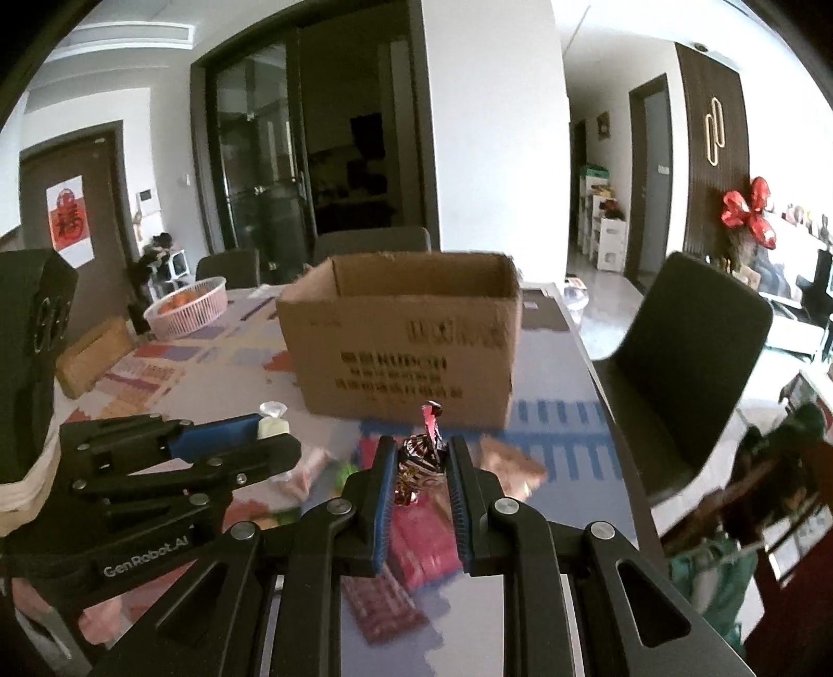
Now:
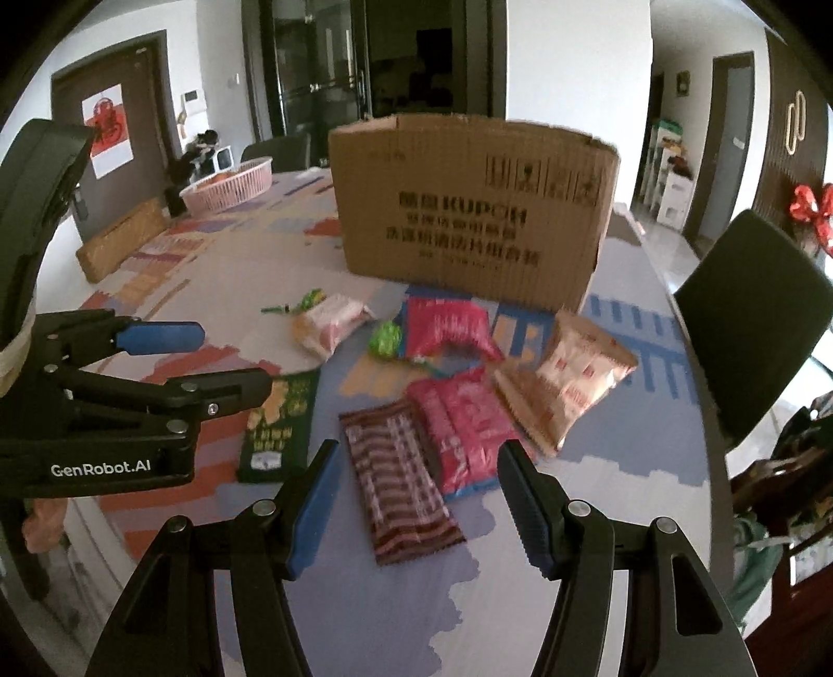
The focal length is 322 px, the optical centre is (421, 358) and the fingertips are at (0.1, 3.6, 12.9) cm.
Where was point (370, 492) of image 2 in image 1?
[355, 597]
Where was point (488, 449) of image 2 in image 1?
[436, 556]
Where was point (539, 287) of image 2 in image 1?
[467, 414]
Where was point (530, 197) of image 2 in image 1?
[447, 348]
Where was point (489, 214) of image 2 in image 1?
[416, 365]
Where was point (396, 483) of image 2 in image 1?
[372, 589]
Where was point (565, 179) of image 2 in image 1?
[473, 330]
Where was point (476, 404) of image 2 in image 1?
[423, 524]
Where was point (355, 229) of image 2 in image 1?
[309, 381]
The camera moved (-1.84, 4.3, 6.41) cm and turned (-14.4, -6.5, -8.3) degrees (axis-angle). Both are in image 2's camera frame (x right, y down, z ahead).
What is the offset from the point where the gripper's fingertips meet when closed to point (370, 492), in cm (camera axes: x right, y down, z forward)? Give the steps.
In image 1: (355, 597)
Lens distortion: too large to triangulate
Depth by eye: about 16.1 cm
Right of the camera: about -2.7 cm
Down from the camera: about 7.2 cm
From the fingertips = (right, down, depth) - fingertips = (-2.7, 7.2, 16.1) - (0.1, 3.6, 12.9) = (-2.8, 3.6, 3.2) cm
Between the fingers? no
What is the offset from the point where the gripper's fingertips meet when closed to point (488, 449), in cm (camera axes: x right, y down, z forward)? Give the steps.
In image 1: (436, 556)
Lens distortion: too large to triangulate
Depth by eye: about 17.0 cm
Right of the camera: about 3.7 cm
Down from the camera: about 5.0 cm
From the fingertips = (right, down, depth) - fingertips = (3.7, 5.0, 17.0) - (0.1, 3.6, 12.9) = (3.6, 1.4, 4.1) cm
Between the fingers? no
